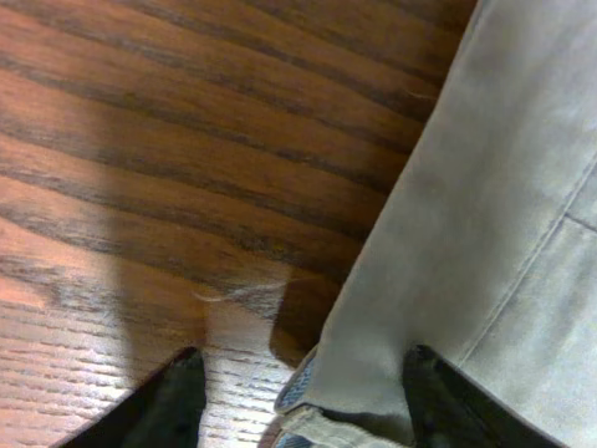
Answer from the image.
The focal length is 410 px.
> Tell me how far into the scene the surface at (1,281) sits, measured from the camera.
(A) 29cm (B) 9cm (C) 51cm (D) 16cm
B
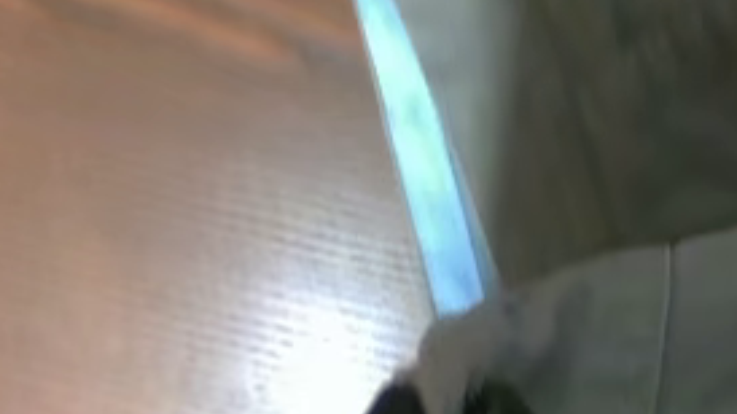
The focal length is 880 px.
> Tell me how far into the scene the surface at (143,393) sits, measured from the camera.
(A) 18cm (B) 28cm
B
